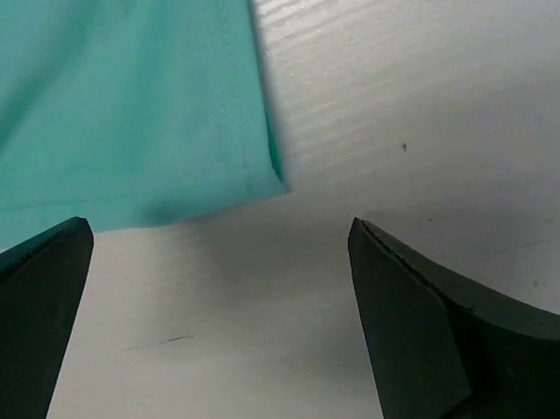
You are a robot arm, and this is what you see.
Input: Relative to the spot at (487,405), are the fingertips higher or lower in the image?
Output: Higher
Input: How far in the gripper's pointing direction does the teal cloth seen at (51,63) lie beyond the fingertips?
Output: 7.2 centimeters
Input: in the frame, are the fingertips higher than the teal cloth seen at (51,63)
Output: No
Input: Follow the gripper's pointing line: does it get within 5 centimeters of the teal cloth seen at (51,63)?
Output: No
